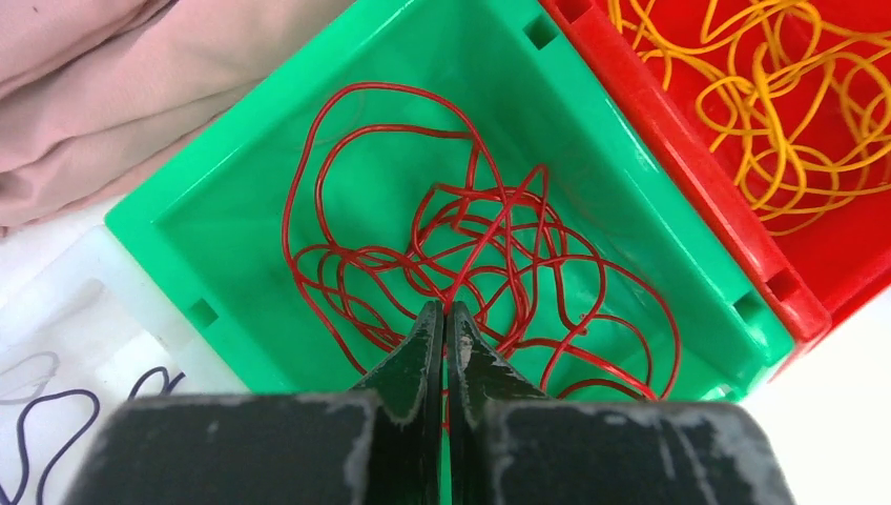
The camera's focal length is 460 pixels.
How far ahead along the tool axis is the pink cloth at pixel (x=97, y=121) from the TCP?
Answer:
It's 5.6 centimetres.
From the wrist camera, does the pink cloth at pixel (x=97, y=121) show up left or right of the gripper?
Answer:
Hmm, left.
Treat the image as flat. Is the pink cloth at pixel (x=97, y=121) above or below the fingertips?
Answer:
In the image, the pink cloth at pixel (x=97, y=121) is above the fingertips.
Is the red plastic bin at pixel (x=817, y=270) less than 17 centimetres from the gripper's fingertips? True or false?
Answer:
True.
